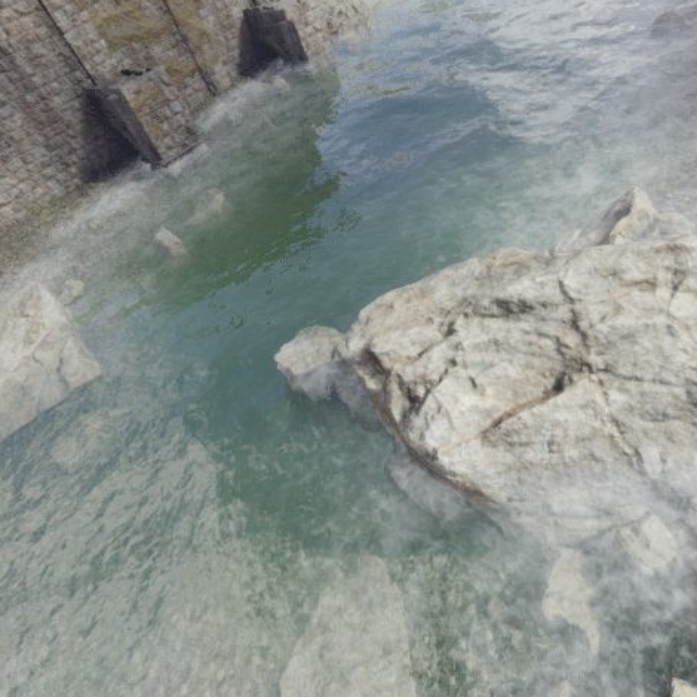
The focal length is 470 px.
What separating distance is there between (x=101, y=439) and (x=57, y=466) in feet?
3.73

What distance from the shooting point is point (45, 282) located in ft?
57.8

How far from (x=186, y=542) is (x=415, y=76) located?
20264mm

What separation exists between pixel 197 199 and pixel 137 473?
1078 cm

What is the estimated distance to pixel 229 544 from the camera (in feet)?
34.5

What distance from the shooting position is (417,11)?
82.8 ft

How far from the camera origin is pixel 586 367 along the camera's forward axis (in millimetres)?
7041

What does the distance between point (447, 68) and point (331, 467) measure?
63.1 ft

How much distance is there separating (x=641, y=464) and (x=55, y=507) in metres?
12.6

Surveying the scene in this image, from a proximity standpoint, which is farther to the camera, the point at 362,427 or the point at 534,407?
the point at 362,427

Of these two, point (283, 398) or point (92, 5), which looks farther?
point (92, 5)

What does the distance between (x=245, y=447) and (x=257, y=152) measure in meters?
14.0

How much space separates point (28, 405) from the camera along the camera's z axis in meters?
14.2

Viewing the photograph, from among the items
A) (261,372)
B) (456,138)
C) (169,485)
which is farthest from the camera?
(456,138)

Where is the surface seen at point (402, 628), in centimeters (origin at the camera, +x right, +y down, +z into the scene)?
(94, 449, 814)

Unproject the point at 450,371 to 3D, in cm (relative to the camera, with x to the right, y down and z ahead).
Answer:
(167, 35, 760)

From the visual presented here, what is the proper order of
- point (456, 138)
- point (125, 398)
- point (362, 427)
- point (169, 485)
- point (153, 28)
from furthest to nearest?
point (153, 28) → point (456, 138) → point (125, 398) → point (169, 485) → point (362, 427)

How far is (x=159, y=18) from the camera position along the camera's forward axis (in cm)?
2086

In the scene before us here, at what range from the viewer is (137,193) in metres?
20.1

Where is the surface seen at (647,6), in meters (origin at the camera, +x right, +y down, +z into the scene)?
(12.20, -13.95, 16.95)

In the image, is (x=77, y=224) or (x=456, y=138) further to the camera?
(x=77, y=224)

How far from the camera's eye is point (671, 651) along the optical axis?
6.15 metres

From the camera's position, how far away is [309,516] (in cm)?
1021
